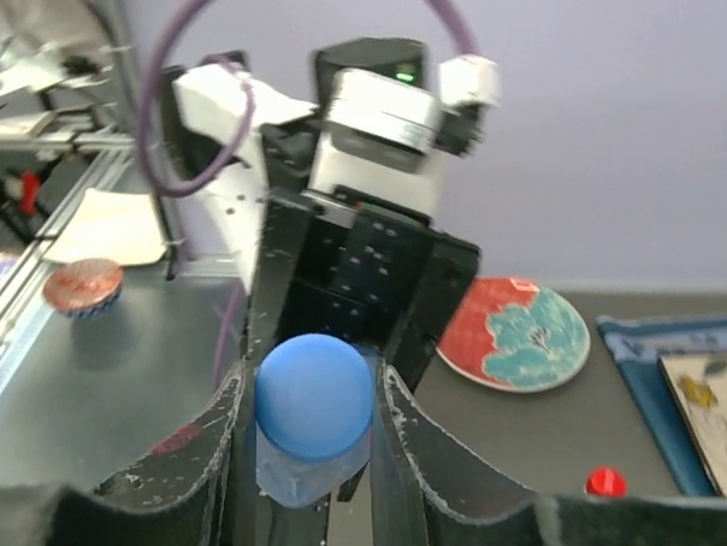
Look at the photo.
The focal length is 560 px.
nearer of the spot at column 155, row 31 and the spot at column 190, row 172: The spot at column 190, row 172
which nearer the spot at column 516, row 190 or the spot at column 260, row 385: The spot at column 260, row 385
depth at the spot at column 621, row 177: 0.826 metres
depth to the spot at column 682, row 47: 0.710 metres
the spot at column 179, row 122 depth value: 0.542 metres
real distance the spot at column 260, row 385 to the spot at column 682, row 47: 0.776 metres
